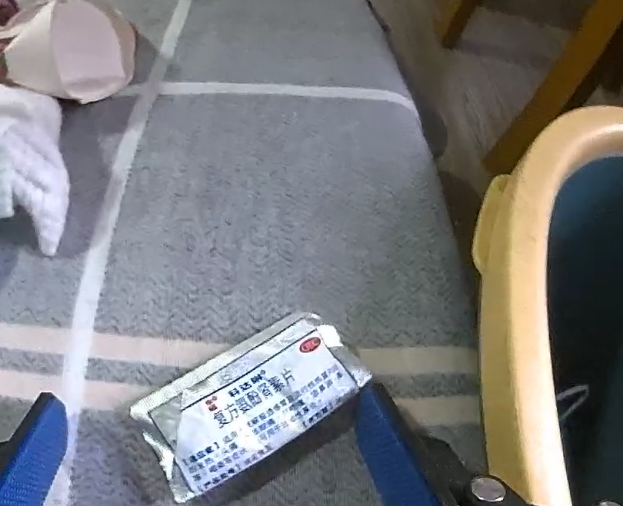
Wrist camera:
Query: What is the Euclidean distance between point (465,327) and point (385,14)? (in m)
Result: 0.730
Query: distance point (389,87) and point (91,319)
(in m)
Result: 0.159
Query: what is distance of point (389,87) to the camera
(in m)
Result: 0.205
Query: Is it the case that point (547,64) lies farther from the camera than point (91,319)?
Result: yes
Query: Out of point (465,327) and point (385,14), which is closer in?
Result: point (465,327)
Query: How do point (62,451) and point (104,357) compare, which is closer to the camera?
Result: point (62,451)
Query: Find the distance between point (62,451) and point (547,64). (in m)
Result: 0.908
